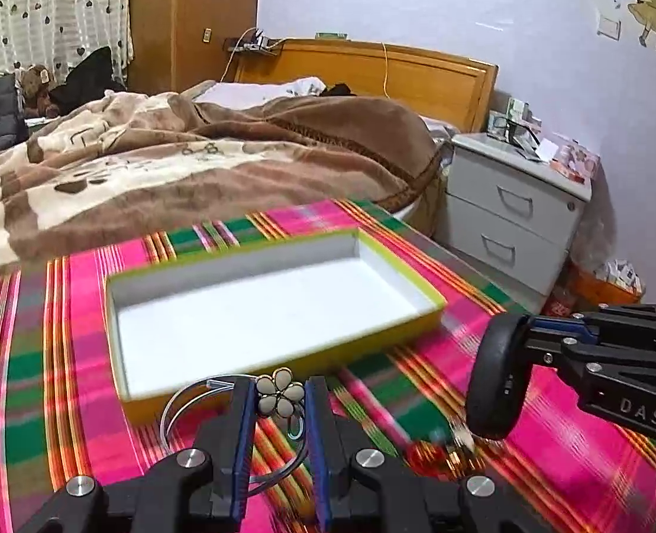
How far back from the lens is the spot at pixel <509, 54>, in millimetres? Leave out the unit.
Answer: 1073
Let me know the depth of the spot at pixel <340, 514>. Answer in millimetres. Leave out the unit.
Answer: 59
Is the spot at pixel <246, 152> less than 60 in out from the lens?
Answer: Yes.
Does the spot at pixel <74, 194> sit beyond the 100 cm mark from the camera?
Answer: No.
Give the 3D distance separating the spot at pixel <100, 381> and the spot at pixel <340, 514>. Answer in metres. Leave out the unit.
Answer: 0.25
